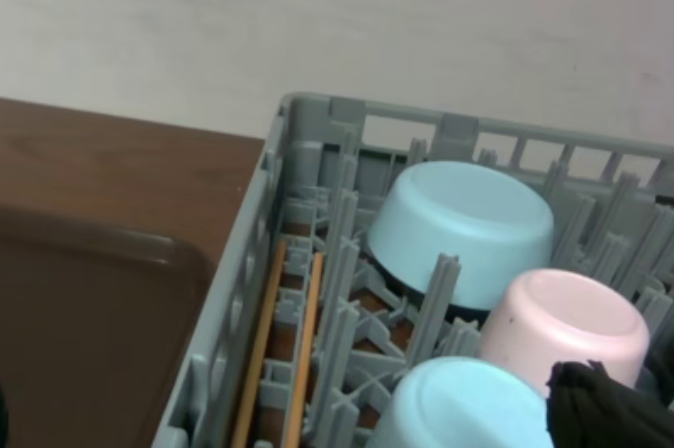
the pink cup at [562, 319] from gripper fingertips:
17.8cm
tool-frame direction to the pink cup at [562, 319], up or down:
Down
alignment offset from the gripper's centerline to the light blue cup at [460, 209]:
Right 11.4cm; down 6.2cm
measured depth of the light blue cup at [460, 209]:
32.5cm
